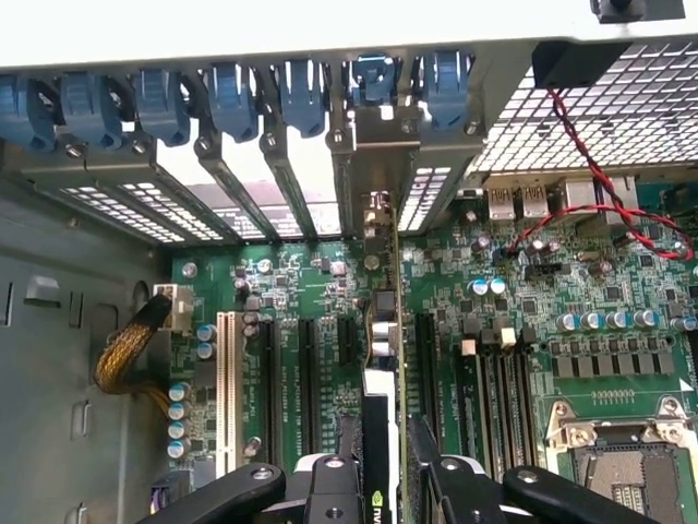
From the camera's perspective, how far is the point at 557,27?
0.09 metres

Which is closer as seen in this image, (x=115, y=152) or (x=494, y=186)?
(x=115, y=152)

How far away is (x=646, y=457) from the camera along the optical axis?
8.39 inches

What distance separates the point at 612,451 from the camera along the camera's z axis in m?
0.21

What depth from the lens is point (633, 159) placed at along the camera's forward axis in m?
0.20

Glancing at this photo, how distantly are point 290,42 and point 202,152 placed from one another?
0.05 m

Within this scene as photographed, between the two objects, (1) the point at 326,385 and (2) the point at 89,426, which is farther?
(1) the point at 326,385

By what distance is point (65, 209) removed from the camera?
0.16 meters

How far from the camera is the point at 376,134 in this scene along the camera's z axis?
0.13 metres

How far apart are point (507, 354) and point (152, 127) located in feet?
0.62

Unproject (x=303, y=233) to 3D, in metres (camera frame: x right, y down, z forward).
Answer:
(-0.023, -0.018, 0.224)

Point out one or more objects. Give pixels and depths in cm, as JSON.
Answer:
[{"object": "bare CPU socket", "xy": [622, 448], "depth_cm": 21.4}, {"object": "gpu", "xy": [383, 328], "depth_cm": 16.7}, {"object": "green motherboard", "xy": [525, 328], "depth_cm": 21.1}]

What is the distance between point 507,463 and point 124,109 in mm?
225

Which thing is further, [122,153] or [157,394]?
[157,394]

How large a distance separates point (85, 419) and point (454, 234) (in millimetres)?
193

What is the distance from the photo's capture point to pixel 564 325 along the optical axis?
0.22 meters

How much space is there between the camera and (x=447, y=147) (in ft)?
0.43

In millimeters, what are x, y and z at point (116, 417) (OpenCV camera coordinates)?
(-104, 67, 190)
